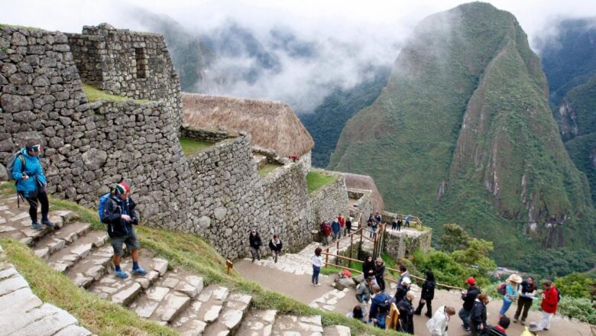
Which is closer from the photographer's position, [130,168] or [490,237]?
[130,168]

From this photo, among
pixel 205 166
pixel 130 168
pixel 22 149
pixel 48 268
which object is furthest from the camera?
pixel 205 166

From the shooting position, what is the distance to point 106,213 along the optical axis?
4.93 metres

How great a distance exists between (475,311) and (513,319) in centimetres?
232

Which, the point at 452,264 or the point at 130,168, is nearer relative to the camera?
the point at 130,168

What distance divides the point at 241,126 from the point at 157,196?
38.8ft

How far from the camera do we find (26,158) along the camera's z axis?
17.4ft

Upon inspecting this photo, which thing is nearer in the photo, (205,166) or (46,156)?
(46,156)

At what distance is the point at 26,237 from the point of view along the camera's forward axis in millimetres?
5199

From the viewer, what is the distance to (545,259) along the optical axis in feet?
215

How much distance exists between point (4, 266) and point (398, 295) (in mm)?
6088

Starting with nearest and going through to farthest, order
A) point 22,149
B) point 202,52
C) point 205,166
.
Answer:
1. point 22,149
2. point 205,166
3. point 202,52

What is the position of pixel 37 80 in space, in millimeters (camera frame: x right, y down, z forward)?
(-3804, -1275, 6121)

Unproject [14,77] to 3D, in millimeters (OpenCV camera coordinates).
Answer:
(-3966, -1269, 5883)

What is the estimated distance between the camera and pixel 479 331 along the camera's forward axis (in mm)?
7086

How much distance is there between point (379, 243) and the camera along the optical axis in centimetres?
1614

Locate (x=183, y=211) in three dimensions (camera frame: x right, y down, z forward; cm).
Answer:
(-242, 93, 890)

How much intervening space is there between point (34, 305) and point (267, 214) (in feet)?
28.7

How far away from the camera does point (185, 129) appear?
37.7 ft

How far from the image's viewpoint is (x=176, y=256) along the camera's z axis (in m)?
6.21

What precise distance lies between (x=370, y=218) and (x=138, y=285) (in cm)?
1716

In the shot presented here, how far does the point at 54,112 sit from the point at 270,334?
458 cm

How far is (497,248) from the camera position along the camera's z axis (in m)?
72.3
